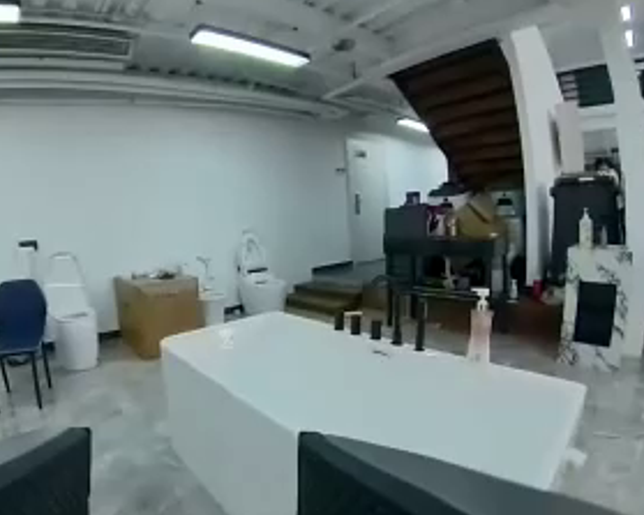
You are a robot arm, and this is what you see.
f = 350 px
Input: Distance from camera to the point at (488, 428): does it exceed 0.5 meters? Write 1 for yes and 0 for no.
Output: 1
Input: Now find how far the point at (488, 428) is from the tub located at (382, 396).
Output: 0.33 meters
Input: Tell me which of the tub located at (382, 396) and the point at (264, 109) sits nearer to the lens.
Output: the tub located at (382, 396)
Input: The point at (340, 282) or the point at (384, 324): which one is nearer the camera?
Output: the point at (384, 324)
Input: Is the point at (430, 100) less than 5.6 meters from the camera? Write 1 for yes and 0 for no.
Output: 1
